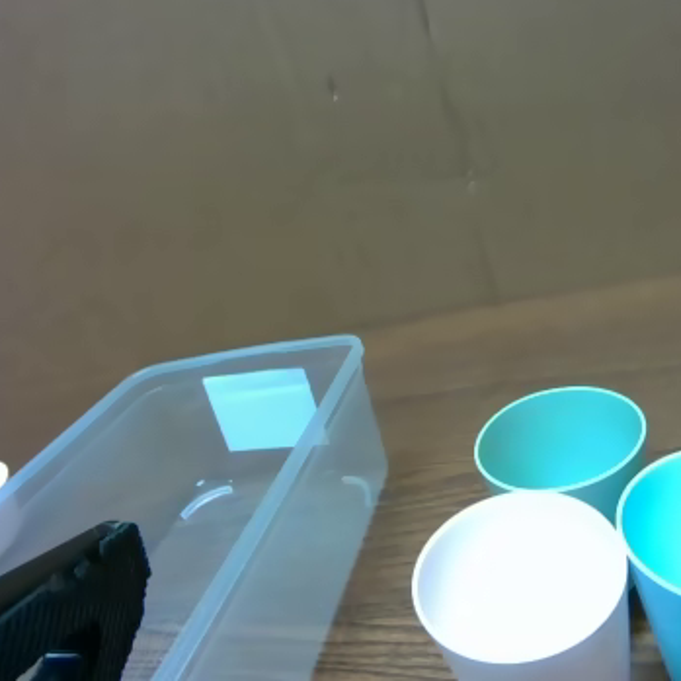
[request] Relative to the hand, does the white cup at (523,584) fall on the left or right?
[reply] Right
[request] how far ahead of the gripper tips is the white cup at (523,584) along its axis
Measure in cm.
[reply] 9.9 centimeters
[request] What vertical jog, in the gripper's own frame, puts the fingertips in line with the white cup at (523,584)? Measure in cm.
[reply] 11.0 centimeters down
